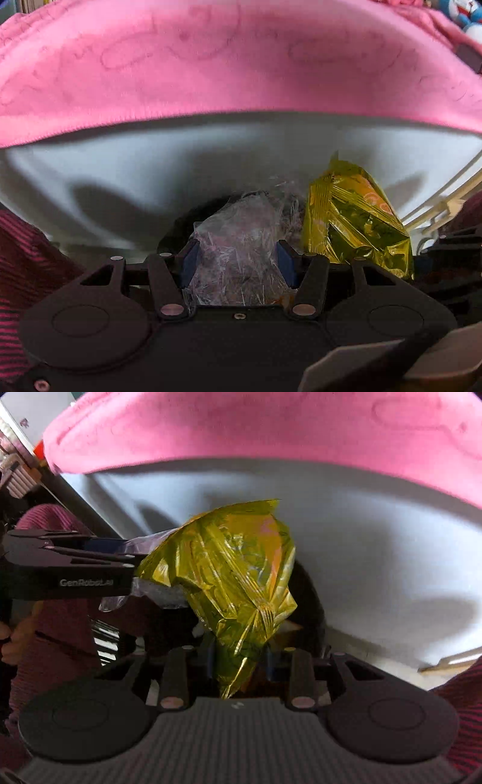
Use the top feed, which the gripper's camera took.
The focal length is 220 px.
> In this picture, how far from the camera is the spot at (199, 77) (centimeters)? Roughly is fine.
15 centimeters
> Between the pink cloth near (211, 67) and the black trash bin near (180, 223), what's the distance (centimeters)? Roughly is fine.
24 centimeters
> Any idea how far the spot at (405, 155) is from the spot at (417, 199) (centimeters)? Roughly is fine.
28 centimeters
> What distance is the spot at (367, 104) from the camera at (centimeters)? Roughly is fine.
17 centimeters
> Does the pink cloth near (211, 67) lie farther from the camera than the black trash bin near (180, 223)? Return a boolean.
False
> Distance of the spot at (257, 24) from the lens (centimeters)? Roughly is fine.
12 centimeters
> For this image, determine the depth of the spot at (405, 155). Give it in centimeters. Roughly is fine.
32 centimeters
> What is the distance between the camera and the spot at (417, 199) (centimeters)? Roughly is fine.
49 centimeters
